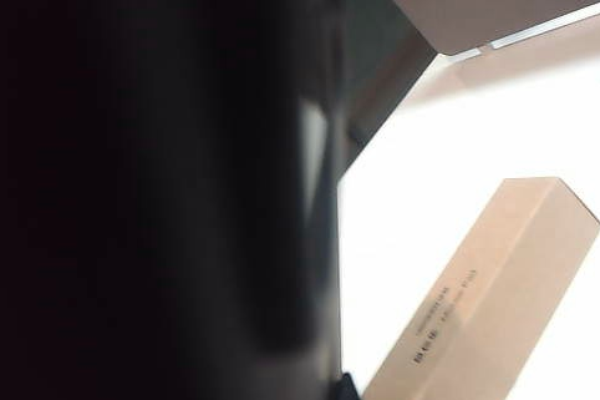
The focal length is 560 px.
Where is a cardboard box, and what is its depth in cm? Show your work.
Position in the image: (435, 396)
Edge pixels: (424, 299), (526, 356)
Span in the image = √((526 − 424)² + (356 − 299)²) = 117 px
Physical span ≈ 9.0 cm
Depth = focal length × physical span / span in the image = 560 × 9.0 / 117 = 43.1 cm
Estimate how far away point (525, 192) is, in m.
0.480
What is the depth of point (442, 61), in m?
1.116
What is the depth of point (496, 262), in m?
0.442
